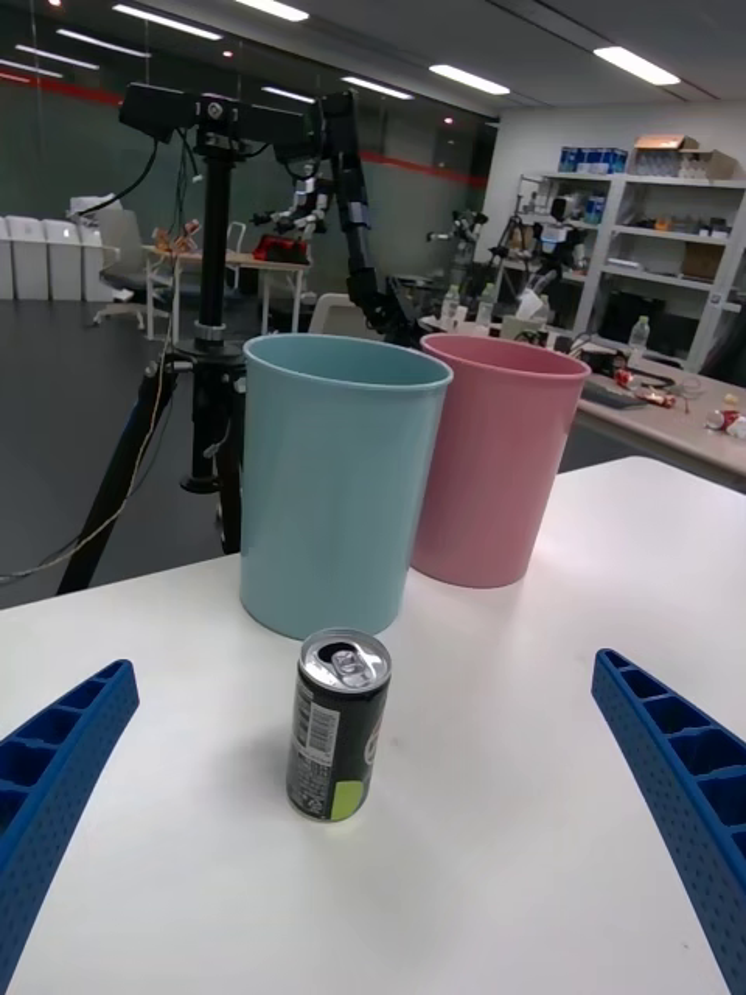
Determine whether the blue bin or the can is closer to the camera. the can
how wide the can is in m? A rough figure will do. 0.05 m
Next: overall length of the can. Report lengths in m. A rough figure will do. 0.11 m
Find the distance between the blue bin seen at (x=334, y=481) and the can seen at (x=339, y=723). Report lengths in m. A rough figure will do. 0.17 m
